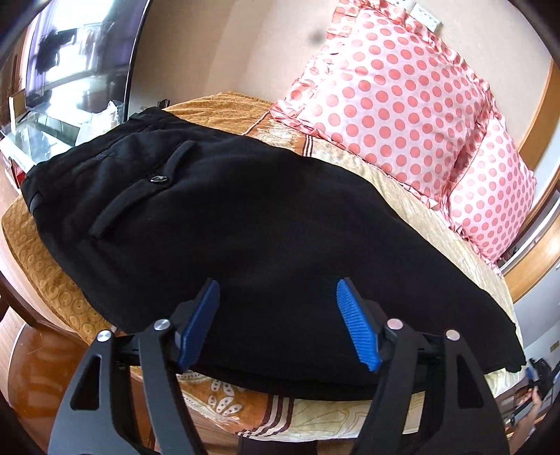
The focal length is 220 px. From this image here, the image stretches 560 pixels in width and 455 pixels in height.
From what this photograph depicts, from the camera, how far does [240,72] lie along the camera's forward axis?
476 millimetres

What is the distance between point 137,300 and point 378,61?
1.759 ft

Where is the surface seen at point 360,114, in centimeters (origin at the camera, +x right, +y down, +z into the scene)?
(16.7, -23.4, 37.6)

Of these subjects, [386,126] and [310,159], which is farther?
[386,126]

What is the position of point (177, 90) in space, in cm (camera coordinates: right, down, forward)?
(-32.3, -43.7, 52.3)

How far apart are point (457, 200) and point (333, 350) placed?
23.48 inches

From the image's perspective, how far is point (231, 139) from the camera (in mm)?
205

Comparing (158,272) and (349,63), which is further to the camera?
(349,63)

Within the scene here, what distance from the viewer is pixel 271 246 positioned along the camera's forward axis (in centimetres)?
15.1

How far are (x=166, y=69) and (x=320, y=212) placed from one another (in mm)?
691

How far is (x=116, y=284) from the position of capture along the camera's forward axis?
83 millimetres

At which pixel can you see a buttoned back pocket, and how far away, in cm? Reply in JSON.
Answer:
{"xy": [159, 179], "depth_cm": 13.6}

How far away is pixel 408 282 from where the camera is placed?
0.191 m

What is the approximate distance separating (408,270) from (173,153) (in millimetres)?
263

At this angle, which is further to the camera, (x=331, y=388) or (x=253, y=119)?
(x=253, y=119)

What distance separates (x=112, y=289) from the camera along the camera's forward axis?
0.265ft

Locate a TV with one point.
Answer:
(81,53)

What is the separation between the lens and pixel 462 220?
0.439 metres

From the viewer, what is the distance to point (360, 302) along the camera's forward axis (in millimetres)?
88
